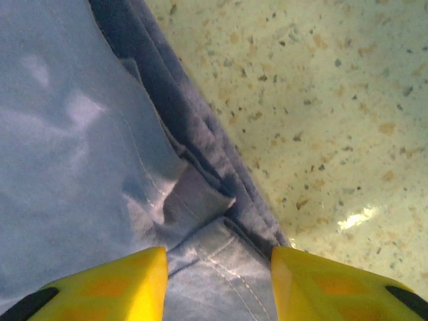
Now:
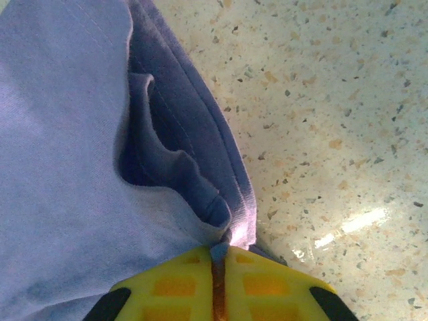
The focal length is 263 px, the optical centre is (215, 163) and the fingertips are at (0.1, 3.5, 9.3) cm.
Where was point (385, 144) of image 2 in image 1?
out of view
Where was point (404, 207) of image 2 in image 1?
out of view
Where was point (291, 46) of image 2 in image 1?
[350, 4]
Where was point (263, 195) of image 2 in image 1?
[294, 182]
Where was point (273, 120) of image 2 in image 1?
[316, 95]
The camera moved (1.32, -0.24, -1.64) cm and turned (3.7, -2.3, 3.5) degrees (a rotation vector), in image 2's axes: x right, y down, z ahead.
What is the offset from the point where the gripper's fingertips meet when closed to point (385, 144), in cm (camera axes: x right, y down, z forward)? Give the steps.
In image 1: out of view, so can't triangulate
Depth ≈ 9.7 cm
Right of the camera = (x - centre x) * depth / focal length = (385 - 215) * 9.7 / 263 = 6.3 cm
Down from the camera = (y - centre y) * depth / focal length = (144 - 163) * 9.7 / 263 = -0.7 cm
From the fingertips = (right, down, depth) - fingertips = (6.3, -0.7, 9.7) - (0.1, 3.5, 9.3) = (6.2, -4.2, 0.4) cm
Between the fingers? no
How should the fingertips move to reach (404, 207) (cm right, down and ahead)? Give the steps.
In image 1: out of view, so can't triangulate
Depth ≈ 10.1 cm
Right of the camera = (x - centre x) * depth / focal length = (404 - 215) * 10.1 / 263 = 7.3 cm
Down from the camera = (y - centre y) * depth / focal length = (207 - 163) * 10.1 / 263 = 1.7 cm
From the fingertips = (right, down, depth) - fingertips = (7.3, 1.7, 10.1) - (0.1, 3.5, 9.3) = (7.2, -1.8, 0.8) cm
Between the fingers? no
